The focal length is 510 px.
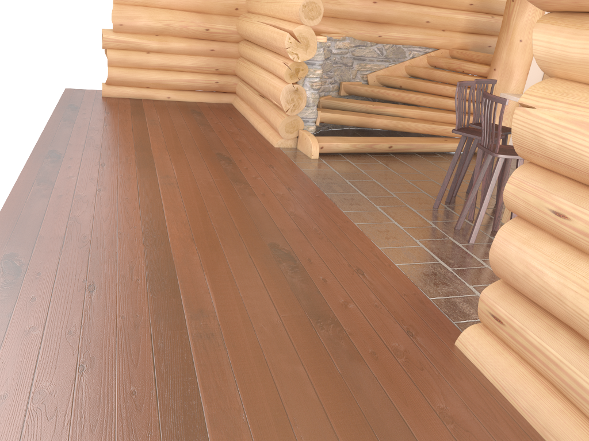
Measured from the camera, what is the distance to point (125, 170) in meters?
5.53

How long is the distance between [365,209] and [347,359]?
250cm

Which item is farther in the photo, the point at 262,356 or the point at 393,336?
the point at 393,336

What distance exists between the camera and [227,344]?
294 cm

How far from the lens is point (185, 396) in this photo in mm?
2528

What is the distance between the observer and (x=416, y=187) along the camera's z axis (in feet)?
19.9

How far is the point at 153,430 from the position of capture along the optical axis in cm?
231

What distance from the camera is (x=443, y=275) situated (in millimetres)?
4037

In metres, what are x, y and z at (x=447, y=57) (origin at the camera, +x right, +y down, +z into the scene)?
(2.61, -2.80, 8.72)

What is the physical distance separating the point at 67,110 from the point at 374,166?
477 cm

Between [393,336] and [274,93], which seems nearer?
[393,336]

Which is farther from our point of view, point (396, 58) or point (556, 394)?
point (396, 58)

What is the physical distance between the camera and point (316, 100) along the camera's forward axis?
702 centimetres

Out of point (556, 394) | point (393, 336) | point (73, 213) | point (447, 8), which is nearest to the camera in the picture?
point (556, 394)

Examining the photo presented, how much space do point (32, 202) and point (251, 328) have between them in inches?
103

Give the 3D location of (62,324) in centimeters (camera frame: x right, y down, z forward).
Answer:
(-134, 60, 296)

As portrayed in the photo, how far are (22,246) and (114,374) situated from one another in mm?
1673

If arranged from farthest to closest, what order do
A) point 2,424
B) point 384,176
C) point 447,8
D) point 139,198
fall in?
point 447,8 → point 384,176 → point 139,198 → point 2,424

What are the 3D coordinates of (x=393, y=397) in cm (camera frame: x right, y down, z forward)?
(52, 93, 268)

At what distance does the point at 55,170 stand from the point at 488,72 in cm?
626

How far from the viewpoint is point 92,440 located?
2228 mm

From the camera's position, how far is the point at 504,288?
9.85 ft

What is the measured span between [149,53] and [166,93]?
730mm
